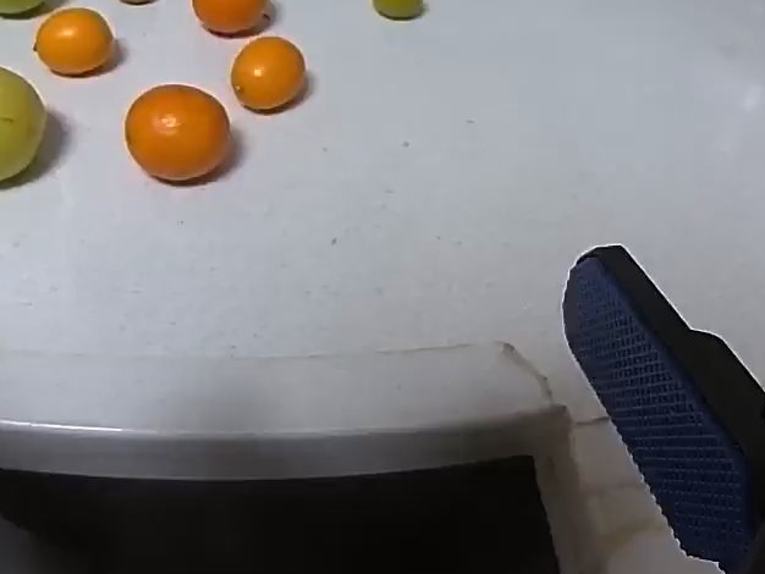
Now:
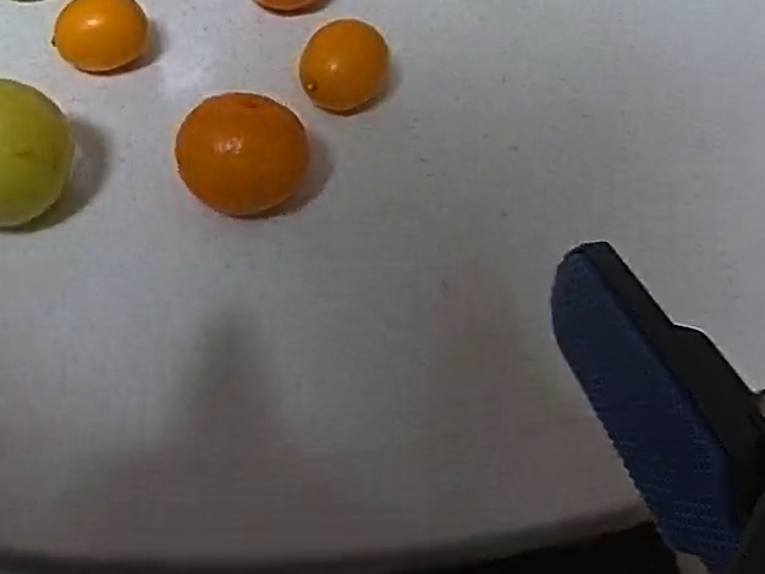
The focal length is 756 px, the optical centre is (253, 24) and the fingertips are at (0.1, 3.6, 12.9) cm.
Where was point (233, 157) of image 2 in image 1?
[168, 131]
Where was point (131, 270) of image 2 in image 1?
[84, 220]
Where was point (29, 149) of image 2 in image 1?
[12, 117]
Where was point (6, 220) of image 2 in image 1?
out of view
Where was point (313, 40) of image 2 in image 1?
[243, 52]
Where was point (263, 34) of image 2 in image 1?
[206, 50]
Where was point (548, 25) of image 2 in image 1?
[454, 52]
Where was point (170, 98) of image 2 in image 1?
[126, 95]
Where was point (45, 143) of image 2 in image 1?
[24, 114]
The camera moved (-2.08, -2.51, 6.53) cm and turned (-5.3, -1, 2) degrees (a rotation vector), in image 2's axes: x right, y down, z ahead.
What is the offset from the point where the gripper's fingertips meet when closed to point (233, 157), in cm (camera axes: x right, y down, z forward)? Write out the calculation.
Same point in image 1: (168, 131)
Lens distortion: small
Without the rotation = (168, 131) rotated by (5.3, 1, -2) degrees = (185, 63)
Shift in y = 63 - 157 = -94 px
Pixels from centre = 63 - 24 = 39 px
Depth = (focal length · move down - pixels from centre · move ahead) / shift = (756 · (-2.51) - 39 · 6.53) / (-94) = (-1897.56 - 254.67) / (-94) = -2152.23 / (-94) = 22.9 cm
Right of the camera = (x - centre x) · depth / focal length = (233 - 253) · 22.9 / 756 = -0.6 cm
Down from the camera = (y - centre y) · depth / focal length = (157 - 24) · 22.9 / 756 = 4.0 cm
Offset = (right, down, depth) - fingertips = (-0.6, 4.0, 22.9) - (0.1, 3.6, 12.9) = (-0.7, 0.4, 10.0) cm
Is that point where the fingertips would close? no
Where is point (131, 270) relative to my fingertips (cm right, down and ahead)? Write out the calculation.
Same point in image 1: (84, 220)
Lens distortion: small
Without the rotation = (84, 220) rotated by (5.3, 1, -2) degrees = (107, 152)
Shift in y = 152 - 270 = -118 px
Pixels from centre = 152 - 24 = 128 px
Depth = (focal length · move down - pixels from centre · move ahead) / shift = (756 · (-2.51) - 128 · 6.53) / (-118) = (-1897.56 - 835.84) / (-118) = -2733.4 / (-118) = 23.2 cm
Right of the camera ≈ -3.9 cm
Down from the camera ≈ 7.9 cm
Offset = (right, down, depth) - fingertips = (-3.9, 7.9, 23.2) - (0.1, 3.6, 12.9) = (-4.0, 4.3, 10.3) cm
Is that point where the fingertips would close? no
